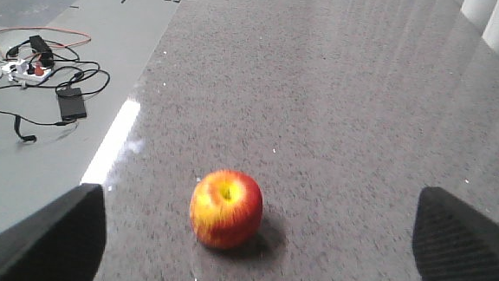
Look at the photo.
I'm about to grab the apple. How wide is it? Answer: 6.9 centimeters.
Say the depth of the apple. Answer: 40.6 centimeters.
